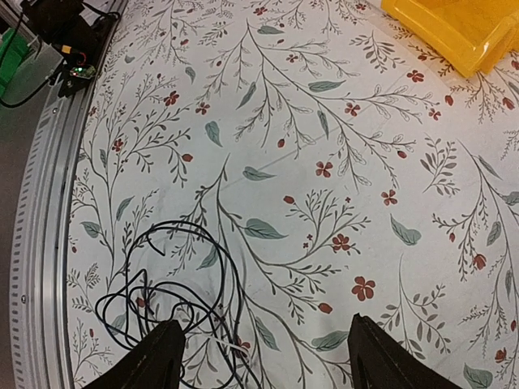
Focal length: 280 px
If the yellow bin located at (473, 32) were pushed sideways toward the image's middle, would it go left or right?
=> left
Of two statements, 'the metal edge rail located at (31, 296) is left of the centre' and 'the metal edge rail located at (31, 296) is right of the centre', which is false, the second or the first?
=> the second
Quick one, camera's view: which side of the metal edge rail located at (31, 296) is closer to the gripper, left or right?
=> right
